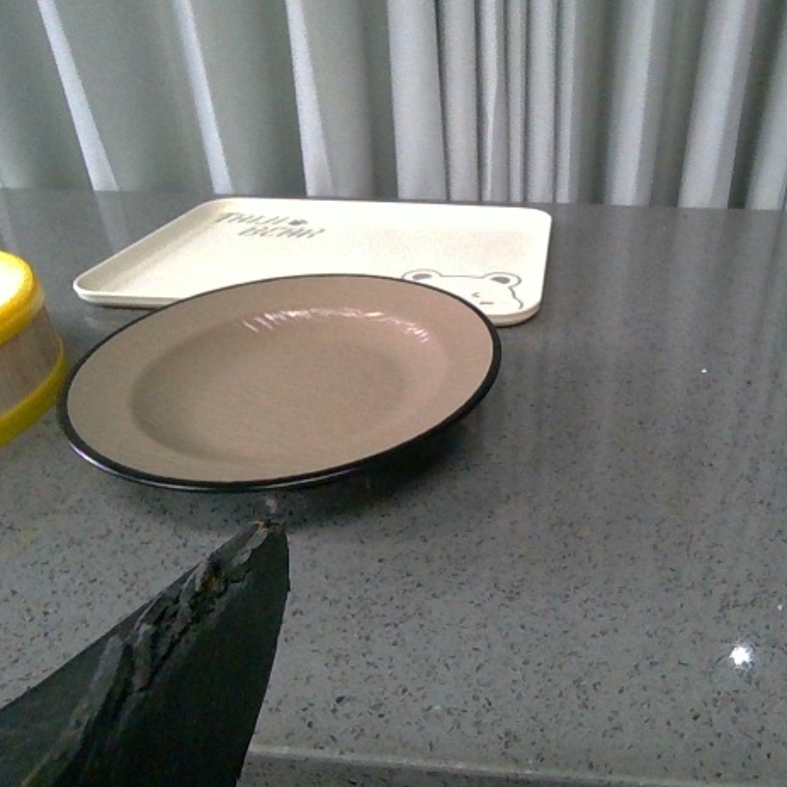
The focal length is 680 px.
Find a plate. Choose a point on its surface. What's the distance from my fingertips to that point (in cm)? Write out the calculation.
Where the fingertips would meet: at (546, 539), depth ≈ 10.0 cm
Plate: at (286, 379), depth ≈ 39.6 cm
Ahead = object depth - fingertip depth = 39.6 - 10.0 = 29.6 cm
Right of the fingertips ≈ -12.9 cm
Down from the fingertips ≈ -2.7 cm
Straight-line distance = √(ahead² + right² + down²) = √(29.6² + (-12.9)² + (-2.7)²) = 32.4 cm
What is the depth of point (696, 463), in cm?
36.5
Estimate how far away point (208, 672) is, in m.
0.077
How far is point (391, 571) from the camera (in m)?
0.295
